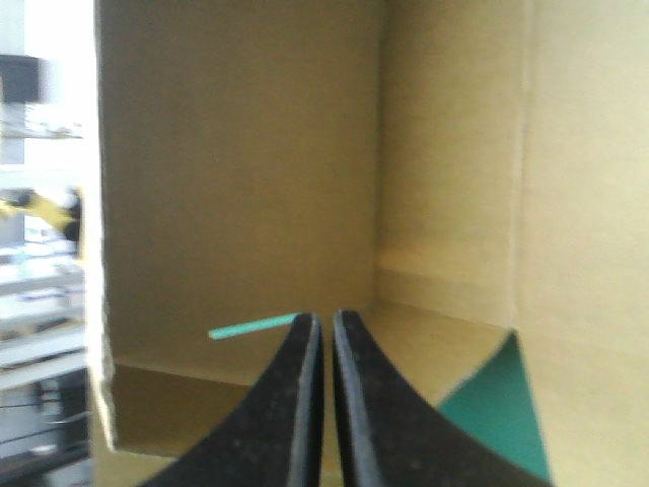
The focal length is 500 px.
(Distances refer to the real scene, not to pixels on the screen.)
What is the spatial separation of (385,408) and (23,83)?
386.1 cm

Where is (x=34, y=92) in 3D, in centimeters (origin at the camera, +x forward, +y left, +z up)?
(332.7, 187.2, 82.6)

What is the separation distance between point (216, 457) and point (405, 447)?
24 mm

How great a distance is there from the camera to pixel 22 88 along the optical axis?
3.29 m

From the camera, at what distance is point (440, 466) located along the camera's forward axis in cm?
6.1

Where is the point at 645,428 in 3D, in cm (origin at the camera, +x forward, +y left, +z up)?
(22.6, -14.5, -9.4)

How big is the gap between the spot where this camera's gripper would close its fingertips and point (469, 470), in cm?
6.2

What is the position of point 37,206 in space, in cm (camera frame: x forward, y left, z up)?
(270.7, 151.4, 6.4)

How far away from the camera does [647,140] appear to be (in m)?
0.21

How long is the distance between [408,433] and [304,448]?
0.01m

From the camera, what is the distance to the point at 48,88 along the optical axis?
3360mm

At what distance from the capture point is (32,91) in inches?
130.74

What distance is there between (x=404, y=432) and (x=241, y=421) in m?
0.02

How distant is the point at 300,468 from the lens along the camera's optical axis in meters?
0.06

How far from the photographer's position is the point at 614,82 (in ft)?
0.73

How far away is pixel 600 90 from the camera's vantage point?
0.23 meters

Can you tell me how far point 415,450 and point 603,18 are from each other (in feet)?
0.75

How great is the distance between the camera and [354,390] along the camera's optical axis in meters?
0.08
